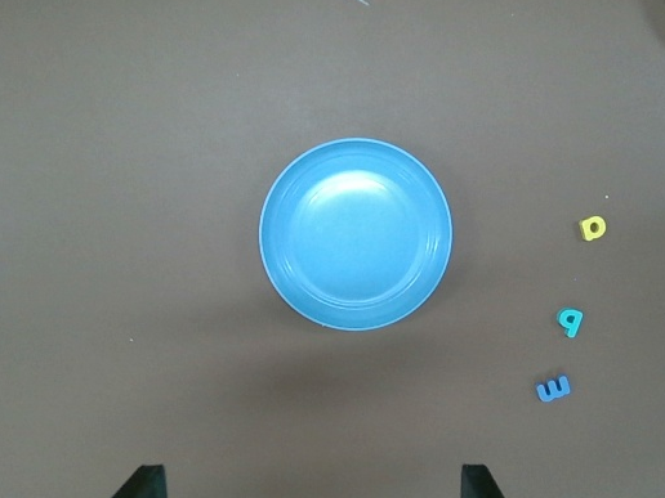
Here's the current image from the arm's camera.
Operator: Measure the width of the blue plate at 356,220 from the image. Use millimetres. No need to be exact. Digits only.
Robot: 198
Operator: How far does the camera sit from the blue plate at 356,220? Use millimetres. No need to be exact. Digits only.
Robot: 526
